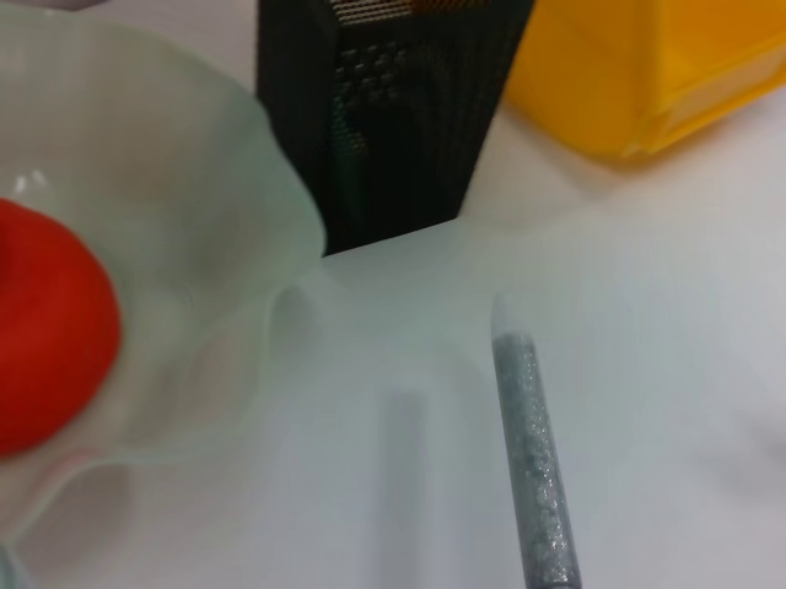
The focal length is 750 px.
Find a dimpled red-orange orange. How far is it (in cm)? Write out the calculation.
Pixel: (58, 306)
Opposite edges: (60, 223), (60, 428)
Size in the image = 428 − 223 = 205 px
True size ≈ 6.8 cm
Distance from the camera = focal length × true size / size in the image = 750 × 6.8 / 205 = 24.9 cm
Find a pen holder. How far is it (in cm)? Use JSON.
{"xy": [381, 91], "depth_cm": 25.0}
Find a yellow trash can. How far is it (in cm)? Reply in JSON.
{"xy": [618, 76], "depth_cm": 31.6}
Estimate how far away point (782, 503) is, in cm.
27.6
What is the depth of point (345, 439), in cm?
26.5
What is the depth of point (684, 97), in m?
0.31
